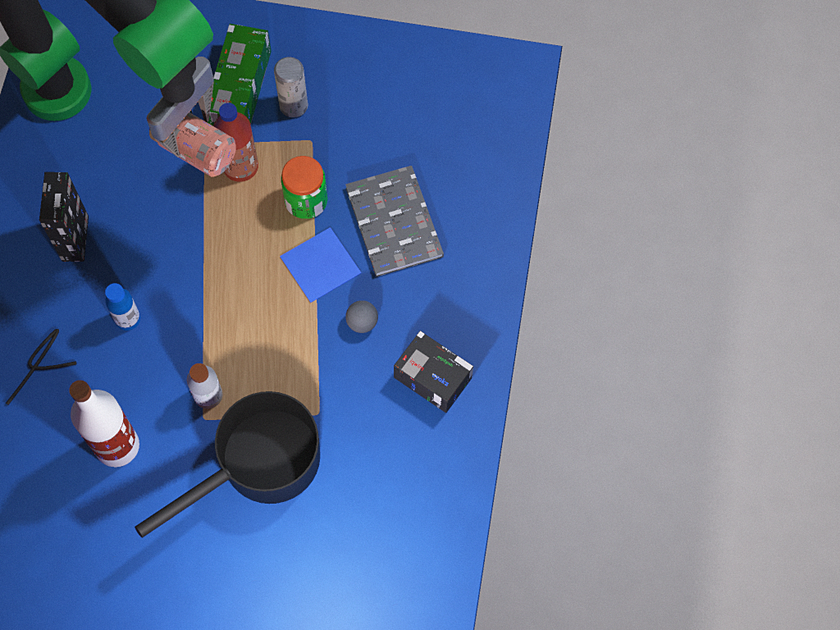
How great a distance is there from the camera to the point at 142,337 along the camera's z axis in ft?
8.129

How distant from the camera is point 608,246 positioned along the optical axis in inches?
134.42

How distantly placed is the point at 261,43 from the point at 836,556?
5.540 feet

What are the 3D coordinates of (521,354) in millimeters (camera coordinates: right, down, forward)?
(237, 93, 3310)

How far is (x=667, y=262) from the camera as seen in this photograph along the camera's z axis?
340.0 cm

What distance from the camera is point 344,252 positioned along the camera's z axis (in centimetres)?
253.8

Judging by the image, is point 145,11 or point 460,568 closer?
point 145,11

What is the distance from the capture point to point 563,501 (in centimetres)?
318.3

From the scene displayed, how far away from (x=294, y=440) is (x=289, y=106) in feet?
2.055

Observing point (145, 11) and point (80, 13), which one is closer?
point (145, 11)

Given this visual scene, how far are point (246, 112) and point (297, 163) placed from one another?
6.70 inches

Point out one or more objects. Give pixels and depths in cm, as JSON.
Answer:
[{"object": "can", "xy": [290, 87], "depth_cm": 253.4}, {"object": "bottle", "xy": [102, 425], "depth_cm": 220.9}]

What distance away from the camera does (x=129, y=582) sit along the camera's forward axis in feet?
7.615

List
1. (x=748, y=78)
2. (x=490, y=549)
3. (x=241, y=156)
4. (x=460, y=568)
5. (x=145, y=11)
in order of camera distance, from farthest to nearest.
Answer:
(x=748, y=78) → (x=490, y=549) → (x=241, y=156) → (x=460, y=568) → (x=145, y=11)

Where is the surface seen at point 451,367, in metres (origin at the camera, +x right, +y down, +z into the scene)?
(0.053, 0.090, 2.394)

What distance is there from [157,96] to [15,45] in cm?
29.5

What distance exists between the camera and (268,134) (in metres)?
2.627

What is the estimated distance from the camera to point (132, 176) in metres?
2.592
